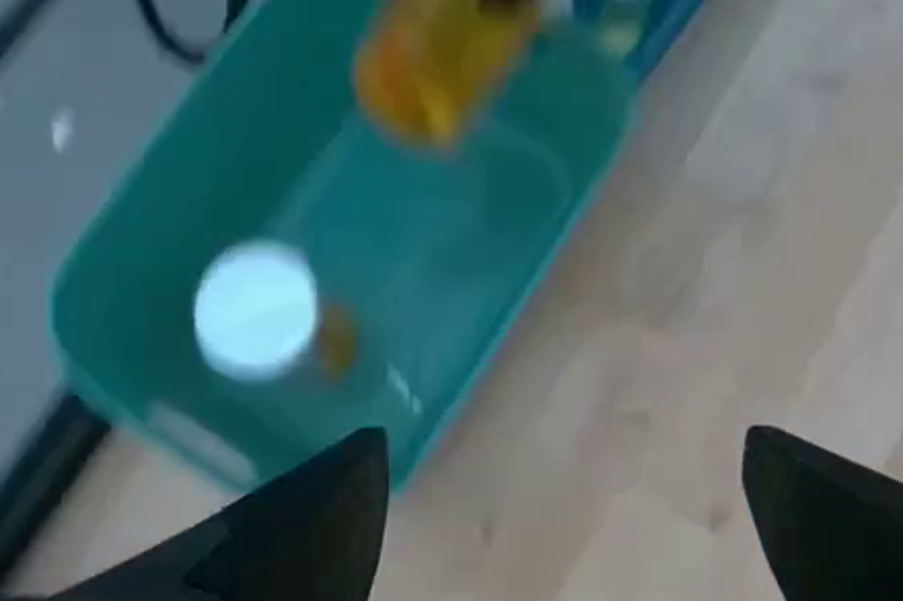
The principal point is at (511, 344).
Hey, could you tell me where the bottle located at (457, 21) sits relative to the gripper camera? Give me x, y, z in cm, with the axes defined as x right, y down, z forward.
[-1.5, -9.3, 19.2]
